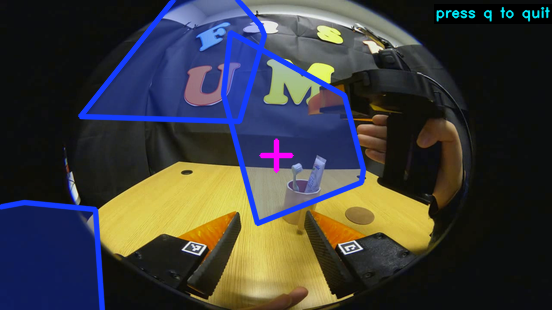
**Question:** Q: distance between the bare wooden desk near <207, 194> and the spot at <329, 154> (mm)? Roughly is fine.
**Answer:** approximately 561 millimeters

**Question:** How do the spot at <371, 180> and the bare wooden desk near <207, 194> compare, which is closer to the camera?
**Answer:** the bare wooden desk near <207, 194>

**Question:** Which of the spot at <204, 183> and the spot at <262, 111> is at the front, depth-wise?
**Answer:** the spot at <204, 183>

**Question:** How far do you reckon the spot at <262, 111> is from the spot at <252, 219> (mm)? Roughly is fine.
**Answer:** approximately 481 millimeters

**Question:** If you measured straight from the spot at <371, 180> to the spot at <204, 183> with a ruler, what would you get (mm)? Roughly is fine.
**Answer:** approximately 692 millimeters

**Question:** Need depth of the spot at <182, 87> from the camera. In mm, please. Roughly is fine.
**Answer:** approximately 487 millimeters

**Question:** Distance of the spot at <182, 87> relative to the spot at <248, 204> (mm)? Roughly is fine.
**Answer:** approximately 690 millimeters

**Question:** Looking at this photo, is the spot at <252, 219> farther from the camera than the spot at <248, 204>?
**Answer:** no

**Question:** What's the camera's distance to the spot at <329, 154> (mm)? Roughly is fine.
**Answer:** approximately 635 millimeters

